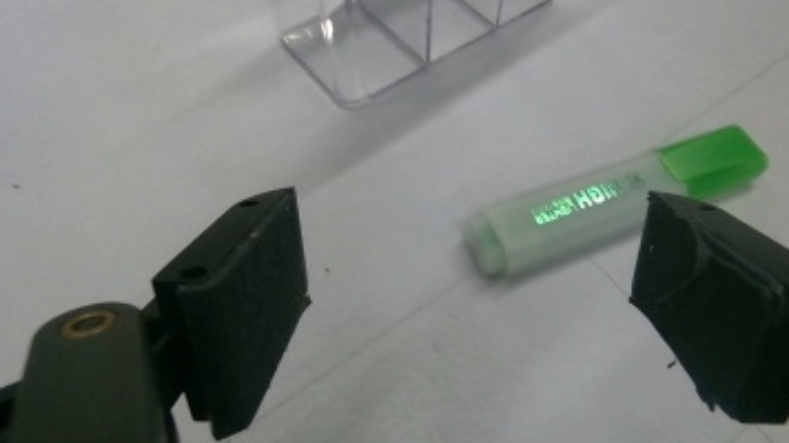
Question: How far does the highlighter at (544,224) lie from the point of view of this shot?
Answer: about 16.5 cm

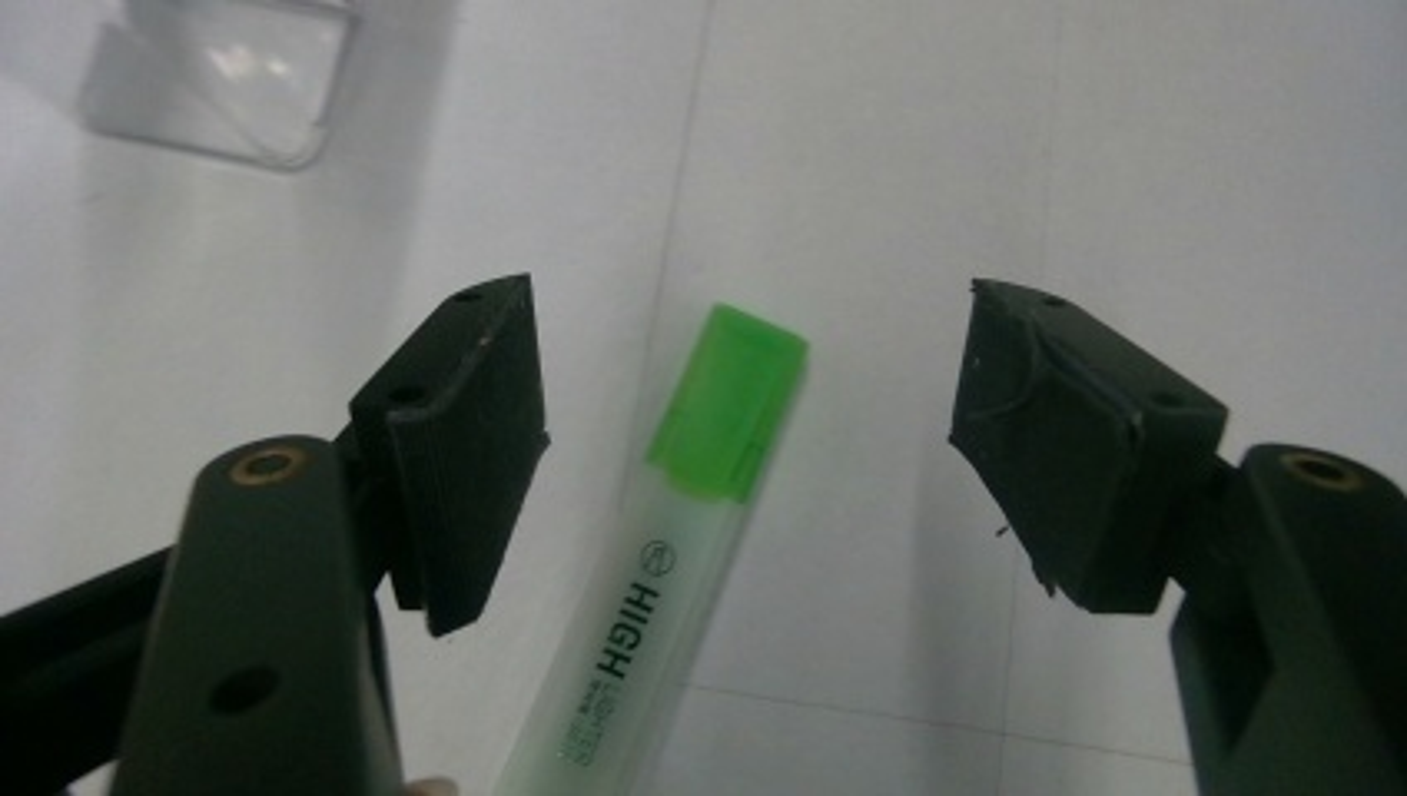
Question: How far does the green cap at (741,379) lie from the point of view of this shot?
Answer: about 15.7 cm

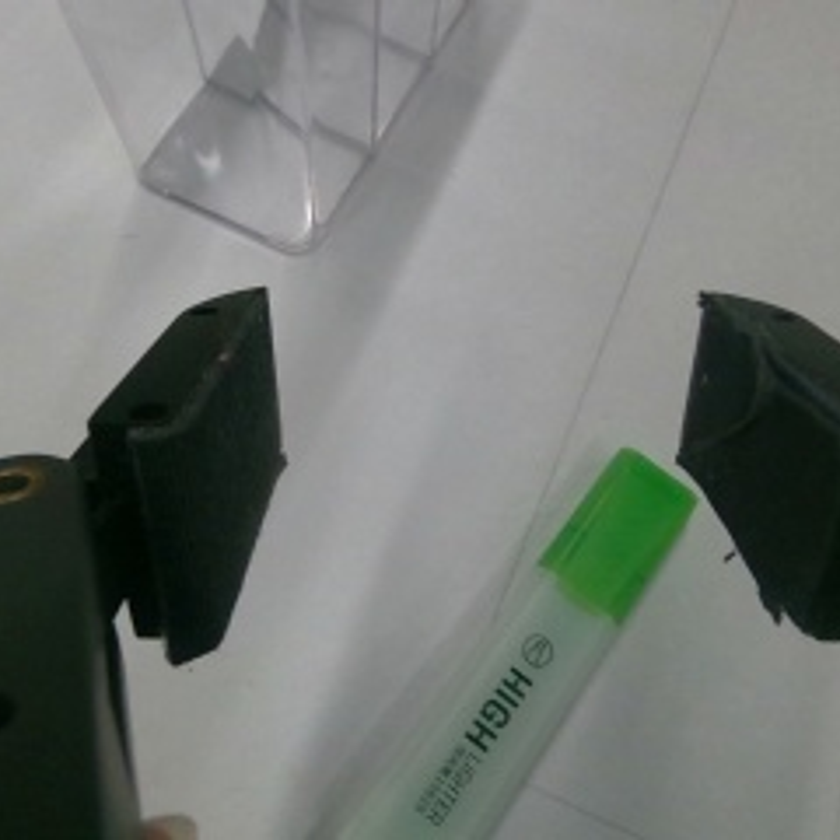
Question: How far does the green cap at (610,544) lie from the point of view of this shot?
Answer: about 18.3 cm

